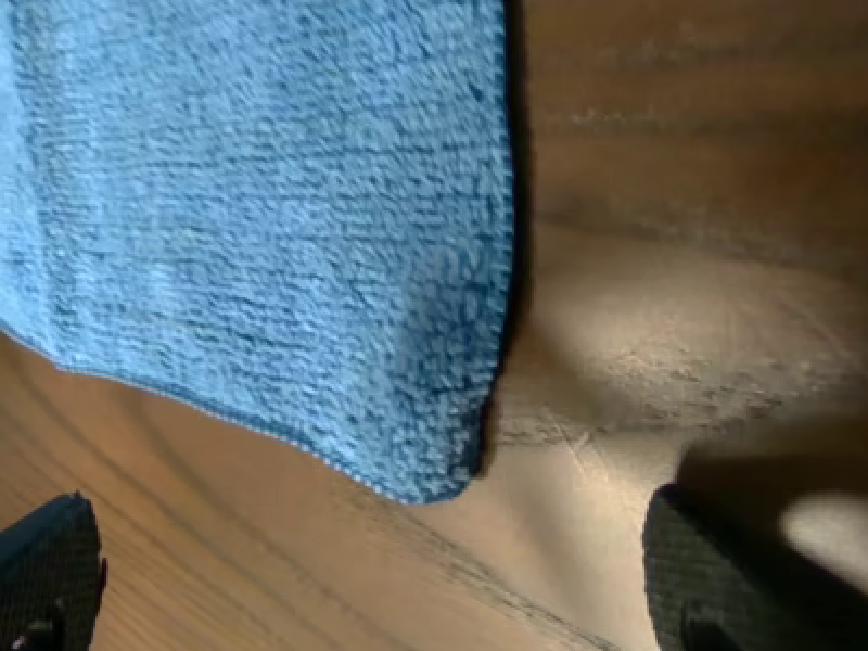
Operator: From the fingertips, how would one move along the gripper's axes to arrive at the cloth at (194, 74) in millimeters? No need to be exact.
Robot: 36 to the left, then 49 up, then 84 forward
